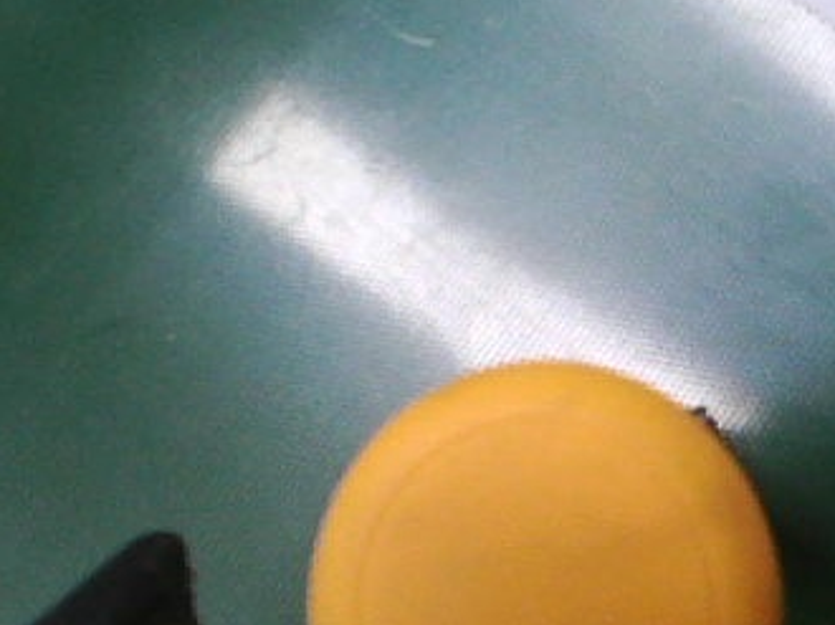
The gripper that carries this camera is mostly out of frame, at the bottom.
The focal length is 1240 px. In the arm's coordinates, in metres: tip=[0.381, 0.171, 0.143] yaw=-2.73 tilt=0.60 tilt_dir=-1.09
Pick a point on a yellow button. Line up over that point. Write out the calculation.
Yellow button: pixel (547, 580)
Going straight down, the gripper lands at: (586, 616)
Gap right in the image: about -0.003 m
Gap up in the image: about 0.003 m
Image right, in the arm's axes = (cos(yaw), sin(yaw)) = (cos(-2.73), sin(-2.73)) = (-0.916, -0.400)
Image up, in the arm's axes = (-sin(yaw), cos(yaw)) = (0.400, -0.916)
Move = gap right * image right + gap up * image up = -0.003 * (-0.916, -0.400) + 0.003 * (0.400, -0.916) = (0.004, -0.002) m
New position = tip + move = (0.381, 0.171) + (0.004, -0.002) = (0.385, 0.169) m
Distance to move = sqrt(0.004^2 + (-0.002)^2) = 0.004 m
Lined up to begin with (within 0.02 m)? 0.004 < 0.02, so yes
